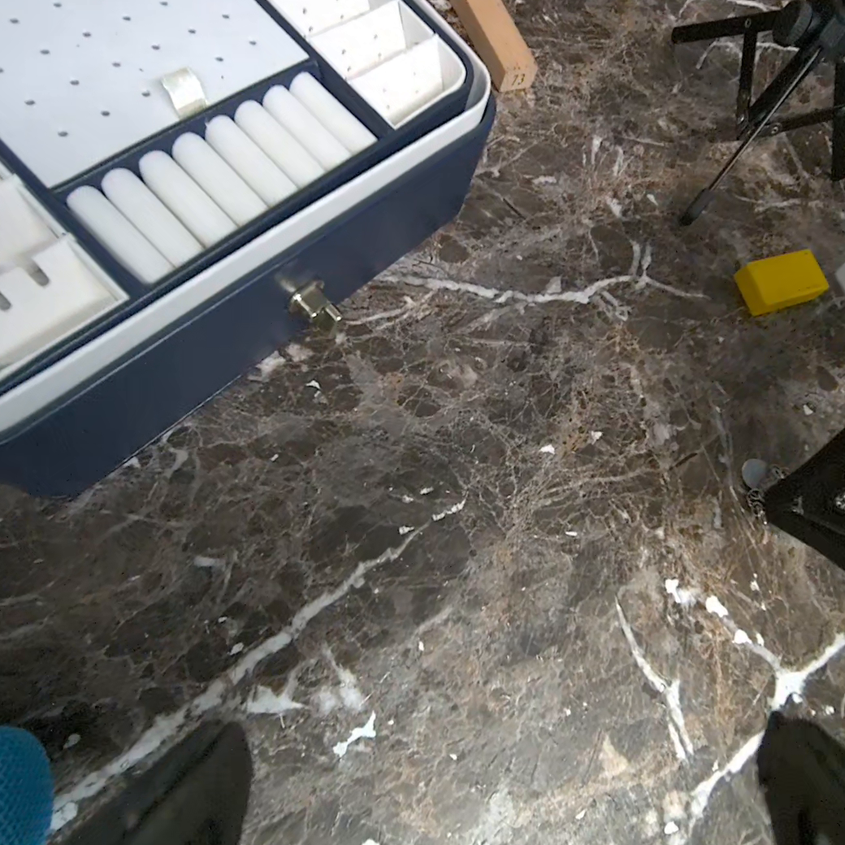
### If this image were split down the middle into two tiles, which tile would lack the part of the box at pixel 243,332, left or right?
Right

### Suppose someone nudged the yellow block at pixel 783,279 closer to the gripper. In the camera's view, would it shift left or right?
Left

